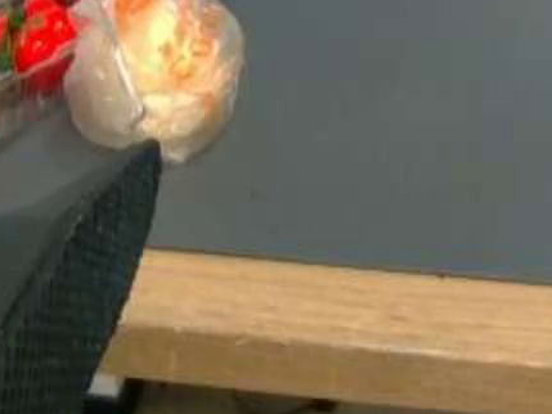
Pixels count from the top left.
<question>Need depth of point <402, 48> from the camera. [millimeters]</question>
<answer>446</answer>
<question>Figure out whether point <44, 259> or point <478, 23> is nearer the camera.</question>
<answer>point <44, 259></answer>
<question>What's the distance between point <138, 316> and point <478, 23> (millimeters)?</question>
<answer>355</answer>
